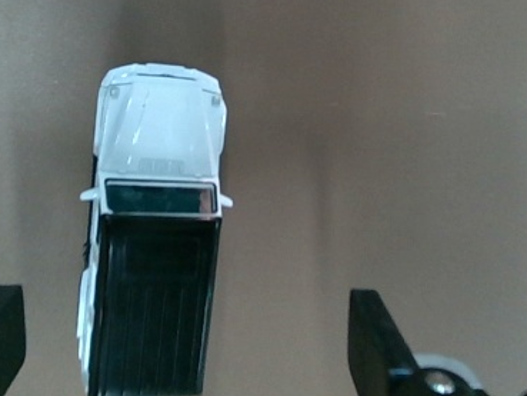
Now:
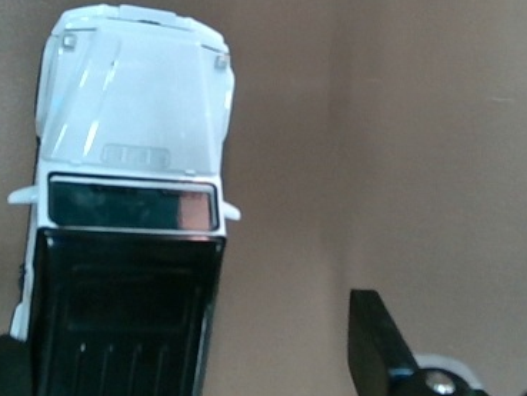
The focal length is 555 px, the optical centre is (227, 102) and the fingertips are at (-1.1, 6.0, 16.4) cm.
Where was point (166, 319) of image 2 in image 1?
[184, 272]
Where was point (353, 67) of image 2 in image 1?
[319, 93]
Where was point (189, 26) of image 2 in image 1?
[193, 76]
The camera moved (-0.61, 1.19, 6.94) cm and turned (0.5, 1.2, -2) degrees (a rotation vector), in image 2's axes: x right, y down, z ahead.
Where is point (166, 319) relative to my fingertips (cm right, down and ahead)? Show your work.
Same point in image 1: (184, 272)
Lens distortion: small
Corrected for the turn = (184, 272) rotated by (-0.5, -1.2, 2) degrees = (166, 276)
Shift in y = 276 − 319 = -43 px
Pixels from centre = 276 − 102 = 174 px
Depth = (focal length × move down − pixels from centre × move ahead) / shift = (555 × 1.19 − 174 × 6.94) / (-43) = (660.45 − 1207.56) / (-43) = -547.11 / (-43) = 12.7 cm
Right of the camera = (x − centre x) × depth / focal length = (166 − 227) × 12.7 / 555 = -1.4 cm
Down from the camera = (y − centre y) × depth / focal length = (319 − 102) × 12.7 / 555 = 5.0 cm
From the fingertips = (right, down, depth) − fingertips = (-1.4, 5.0, 12.7) − (-1.1, 6.0, 16.4) = (-0.3, -1.0, -3.7) cm
Between the fingers? maybe
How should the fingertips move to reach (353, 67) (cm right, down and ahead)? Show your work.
Same point in image 1: (319, 93)
Lens distortion: small
Corrected for the turn = (319, 93) rotated by (-0.5, -1.2, 2) degrees = (307, 101)
Shift in x = 307 − 353 = -46 px
Pixels from centre = 307 − 227 = 80 px
Depth = (focal length × move right − pixels from centre × move ahead) / shift = (555 × (-0.61) − 80 × 6.94) / (-46) = (-338.55 − 555.2) / (-46) = -893.75 / (-46) = 19.4 cm
Right of the camera = (x − centre x) × depth / focal length = (353 − 227) × 19.4 / 555 = 4.4 cm
Down from the camera = (y − centre y) × depth / focal length = (67 − 102) × 19.4 / 555 = -1.2 cm
From the fingertips = (right, down, depth) − fingertips = (4.4, -1.2, 19.4) − (-1.1, 6.0, 16.4) = (5.5, -7.2, 3.0) cm
Between the fingers? no
